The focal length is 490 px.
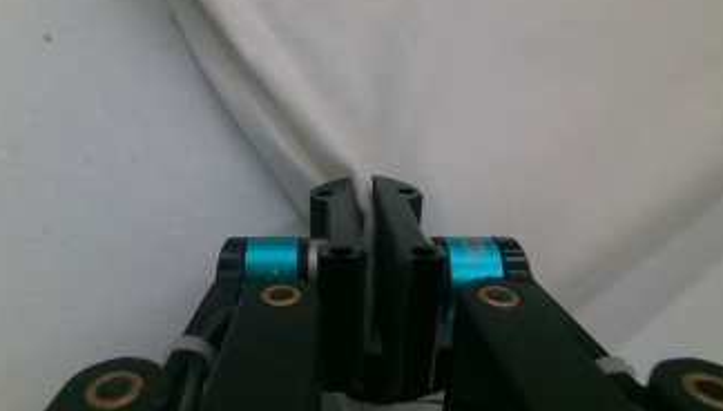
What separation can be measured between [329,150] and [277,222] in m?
0.02

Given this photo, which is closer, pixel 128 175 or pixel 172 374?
pixel 172 374

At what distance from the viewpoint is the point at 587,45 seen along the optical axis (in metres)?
0.17

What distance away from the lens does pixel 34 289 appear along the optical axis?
98mm

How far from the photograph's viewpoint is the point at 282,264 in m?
0.08

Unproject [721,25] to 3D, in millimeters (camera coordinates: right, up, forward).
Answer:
(126, 63, 182)

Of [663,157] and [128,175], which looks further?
[663,157]

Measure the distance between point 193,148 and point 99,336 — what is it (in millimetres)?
51

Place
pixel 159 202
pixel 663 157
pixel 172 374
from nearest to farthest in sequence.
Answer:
pixel 172 374 → pixel 159 202 → pixel 663 157

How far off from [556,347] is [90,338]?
3.45 inches

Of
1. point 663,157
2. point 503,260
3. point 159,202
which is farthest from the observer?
point 663,157

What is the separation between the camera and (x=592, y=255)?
4.42 inches

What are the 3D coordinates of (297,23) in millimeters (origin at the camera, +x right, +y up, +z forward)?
(-19, 53, 140)

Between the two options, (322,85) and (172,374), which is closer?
(172,374)

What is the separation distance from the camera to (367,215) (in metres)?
0.10

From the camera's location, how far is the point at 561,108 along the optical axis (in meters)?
0.15

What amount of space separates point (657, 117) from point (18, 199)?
17.5cm

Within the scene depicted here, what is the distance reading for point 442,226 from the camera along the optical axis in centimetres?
11.5

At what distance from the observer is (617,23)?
17.6 cm

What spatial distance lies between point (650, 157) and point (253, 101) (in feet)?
0.35

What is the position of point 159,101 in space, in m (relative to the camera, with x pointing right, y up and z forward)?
(-0.056, 0.029, 0.129)

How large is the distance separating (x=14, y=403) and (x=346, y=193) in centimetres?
7.7

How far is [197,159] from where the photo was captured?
0.12 meters
